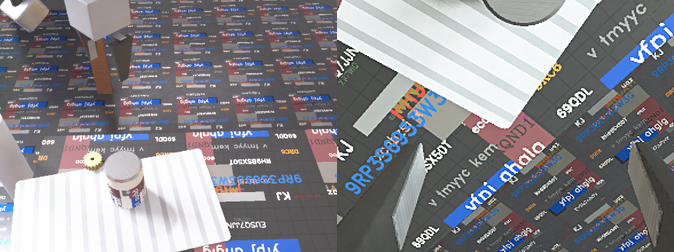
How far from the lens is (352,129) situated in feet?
1.771

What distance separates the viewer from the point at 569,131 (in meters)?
1.570

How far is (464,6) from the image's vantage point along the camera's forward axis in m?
0.449

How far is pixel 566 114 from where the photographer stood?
50.8 centimetres

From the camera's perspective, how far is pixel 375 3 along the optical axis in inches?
17.91

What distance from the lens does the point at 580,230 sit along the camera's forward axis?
181.1 cm
